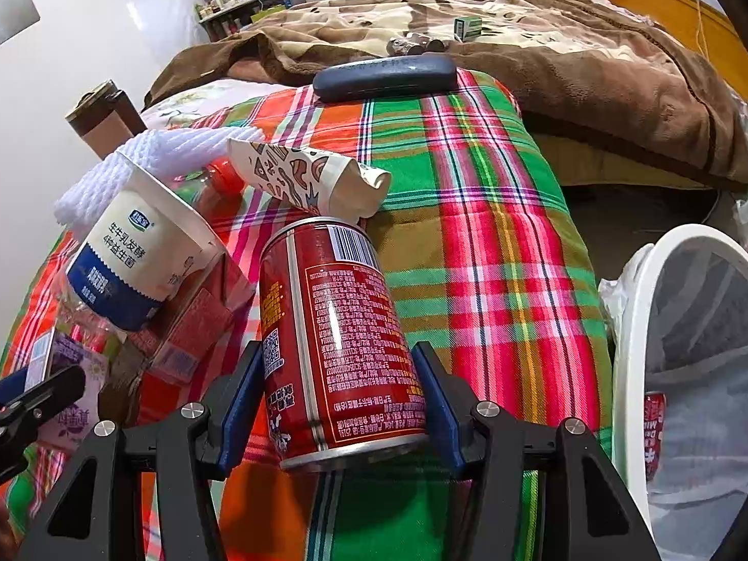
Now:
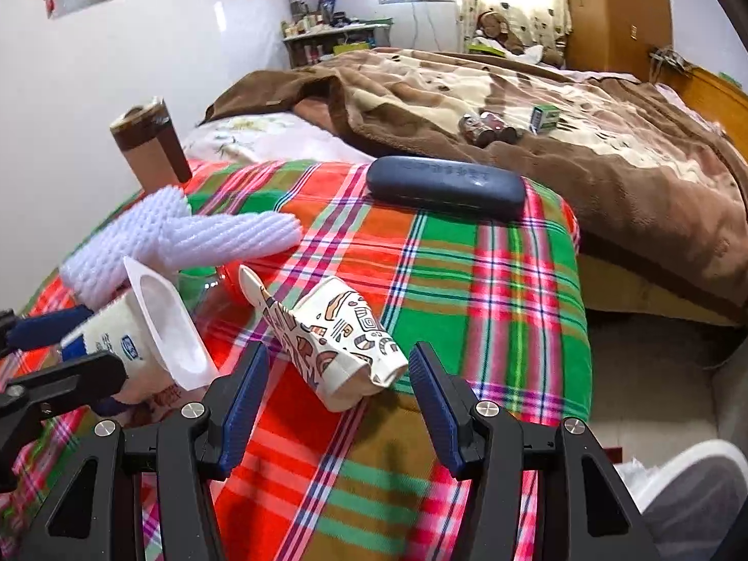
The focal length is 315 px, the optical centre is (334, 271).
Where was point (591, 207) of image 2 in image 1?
[526, 88]
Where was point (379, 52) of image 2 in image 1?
[297, 9]
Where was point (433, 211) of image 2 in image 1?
[378, 98]
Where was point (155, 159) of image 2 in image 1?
[114, 131]
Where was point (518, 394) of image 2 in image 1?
[495, 190]
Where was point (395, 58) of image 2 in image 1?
[314, 10]
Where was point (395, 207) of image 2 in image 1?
[345, 103]
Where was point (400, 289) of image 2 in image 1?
[366, 149]
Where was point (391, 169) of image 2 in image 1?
[333, 74]
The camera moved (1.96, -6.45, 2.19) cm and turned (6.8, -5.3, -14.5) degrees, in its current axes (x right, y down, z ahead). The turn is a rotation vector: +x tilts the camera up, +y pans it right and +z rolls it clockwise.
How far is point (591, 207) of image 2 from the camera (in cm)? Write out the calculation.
Match in image 1: (526, 88)
Lens distortion: too large to triangulate
Depth ≈ 34.6 cm
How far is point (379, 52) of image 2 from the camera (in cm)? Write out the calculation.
Match in image 1: (297, 9)
Lens distortion: too large to triangulate
Depth ≈ 128.4 cm
